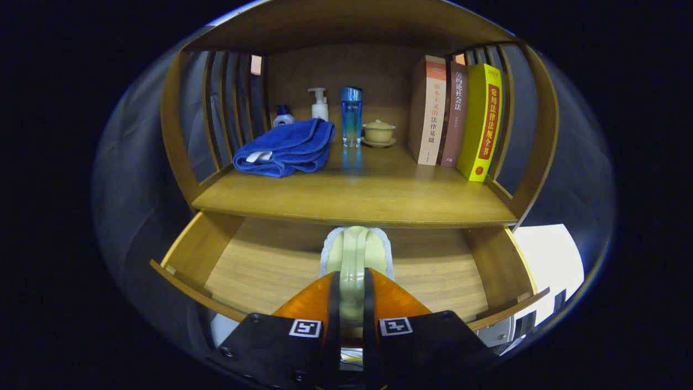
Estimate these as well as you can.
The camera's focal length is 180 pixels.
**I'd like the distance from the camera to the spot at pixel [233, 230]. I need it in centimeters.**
33 centimeters

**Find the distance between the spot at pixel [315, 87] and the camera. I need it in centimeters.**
41 centimeters

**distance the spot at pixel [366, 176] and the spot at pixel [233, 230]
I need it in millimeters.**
303 millimeters

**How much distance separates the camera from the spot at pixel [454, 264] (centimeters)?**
26 centimeters

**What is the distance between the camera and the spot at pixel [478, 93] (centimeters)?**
20 centimeters

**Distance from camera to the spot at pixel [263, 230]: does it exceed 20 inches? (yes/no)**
No

